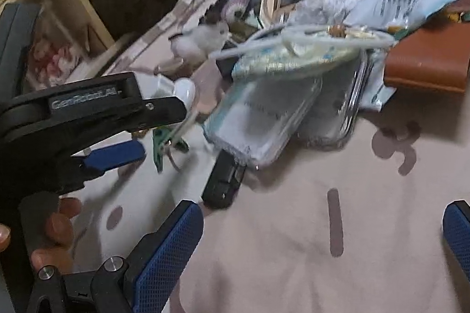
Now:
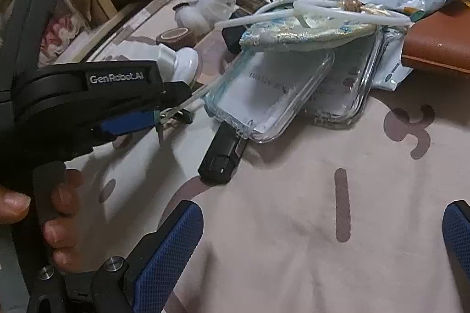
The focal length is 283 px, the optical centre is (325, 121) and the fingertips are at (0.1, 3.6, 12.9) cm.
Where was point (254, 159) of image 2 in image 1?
[253, 183]
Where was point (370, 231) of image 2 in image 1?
[362, 245]
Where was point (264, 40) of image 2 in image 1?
[254, 72]
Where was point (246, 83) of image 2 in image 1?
[241, 111]
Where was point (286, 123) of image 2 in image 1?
[281, 148]
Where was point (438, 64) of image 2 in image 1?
[418, 84]
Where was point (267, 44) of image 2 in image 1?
[257, 75]
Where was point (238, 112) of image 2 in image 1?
[235, 140]
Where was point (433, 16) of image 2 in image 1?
[415, 34]
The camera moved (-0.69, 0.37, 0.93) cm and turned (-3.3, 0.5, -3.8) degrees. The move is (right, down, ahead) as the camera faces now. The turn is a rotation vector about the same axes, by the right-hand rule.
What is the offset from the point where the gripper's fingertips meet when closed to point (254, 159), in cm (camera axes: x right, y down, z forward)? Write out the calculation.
In image 1: (253, 183)
Lens distortion: small
Corrected for the turn = (253, 183) rotated by (3.3, -0.5, 3.8) degrees = (248, 161)
Shift in x = 248 - 254 = -6 px, too small to triangulate
Estimated depth ≈ 15.9 cm
Right of the camera = (x - centre x) × depth / focal length = (254 - 325) × 15.9 / 283 = -4.0 cm
Down from the camera = (y - centre y) × depth / focal length = (159 - 121) × 15.9 / 283 = 2.1 cm
From the fingertips = (right, down, depth) - fingertips = (-4.0, 2.1, 15.9) - (0.1, 3.6, 12.9) = (-4.1, -1.5, 3.0) cm
Would the fingertips close on that exact spot? no
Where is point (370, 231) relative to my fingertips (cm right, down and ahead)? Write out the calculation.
In image 1: (362, 245)
Lens distortion: large, but it has little effect on this depth
Corrected for the turn = (362, 245) rotated by (3.3, -0.5, 3.8) degrees = (351, 228)
Shift in x = 351 - 370 = -19 px
Pixels from centre = 351 - 325 = 26 px
Depth = (focal length × move right - pixels from centre × move ahead) / shift = (283 × (-0.69) - 26 × 0.93) / (-19) = (-195.27 - 24.18) / (-19) = -219.45 / (-19) = 11.5 cm
Right of the camera ≈ 2.0 cm
Down from the camera ≈ 4.8 cm
From the fingertips = (right, down, depth) - fingertips = (2.0, 4.8, 11.5) - (0.1, 3.6, 12.9) = (1.9, 1.2, -1.4) cm
Would the fingertips close on that exact spot? yes
